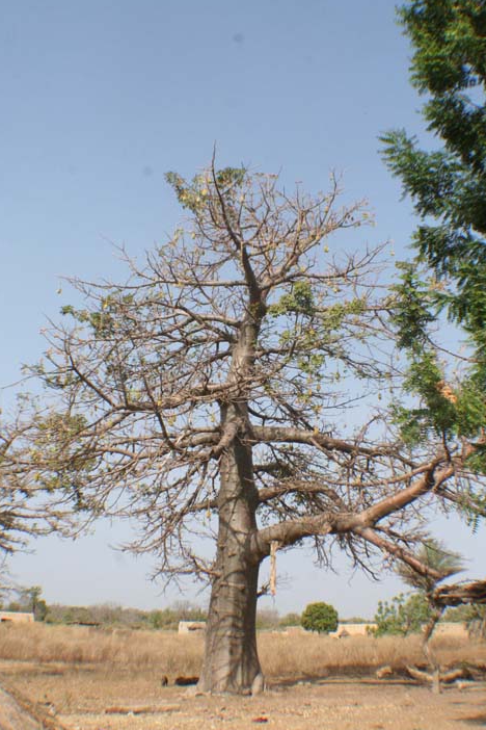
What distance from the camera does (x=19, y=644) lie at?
58.5 ft

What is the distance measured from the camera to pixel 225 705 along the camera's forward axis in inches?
333

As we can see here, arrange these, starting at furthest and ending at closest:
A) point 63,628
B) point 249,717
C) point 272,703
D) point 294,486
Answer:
point 63,628, point 294,486, point 272,703, point 249,717

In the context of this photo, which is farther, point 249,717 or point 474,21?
point 249,717

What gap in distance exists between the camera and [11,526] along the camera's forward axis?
1473cm

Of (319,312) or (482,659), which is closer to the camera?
(319,312)

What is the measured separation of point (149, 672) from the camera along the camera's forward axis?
549 inches

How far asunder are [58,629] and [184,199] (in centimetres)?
2225

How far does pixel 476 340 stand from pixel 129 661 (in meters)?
13.8

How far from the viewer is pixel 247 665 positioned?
33.1ft

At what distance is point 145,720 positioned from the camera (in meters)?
7.04

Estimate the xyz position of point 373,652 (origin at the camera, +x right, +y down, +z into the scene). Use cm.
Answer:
(344, 757, 1716)

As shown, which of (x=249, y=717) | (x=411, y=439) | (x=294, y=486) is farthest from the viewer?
(x=294, y=486)

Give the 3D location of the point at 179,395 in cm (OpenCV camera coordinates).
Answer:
(-99, 48, 1005)

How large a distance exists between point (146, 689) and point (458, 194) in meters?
8.92

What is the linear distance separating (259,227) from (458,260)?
17.8 feet

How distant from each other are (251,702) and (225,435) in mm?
3990

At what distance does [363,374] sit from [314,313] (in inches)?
55.0

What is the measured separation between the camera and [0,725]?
5.45 feet

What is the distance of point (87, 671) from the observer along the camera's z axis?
13.7 metres

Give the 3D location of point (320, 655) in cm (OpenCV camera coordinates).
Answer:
(197, 739, 1657)

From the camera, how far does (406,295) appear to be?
6.17 m

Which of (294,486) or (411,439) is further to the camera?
(294,486)
